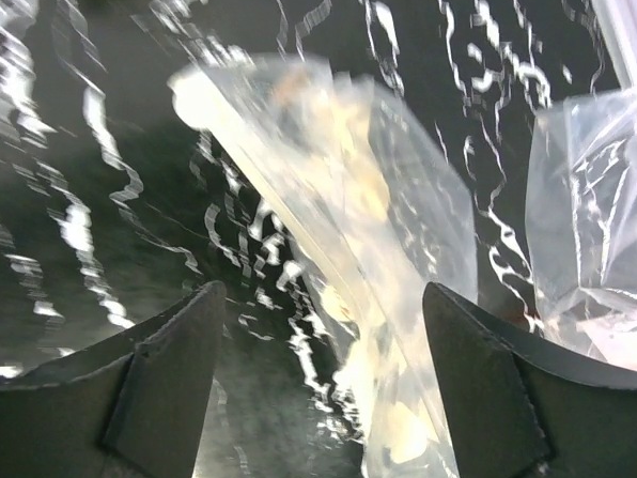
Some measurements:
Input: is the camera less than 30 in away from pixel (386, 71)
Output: Yes.
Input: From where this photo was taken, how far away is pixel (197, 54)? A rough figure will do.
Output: 27 cm.
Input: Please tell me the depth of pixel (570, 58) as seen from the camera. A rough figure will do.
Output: 29 cm.
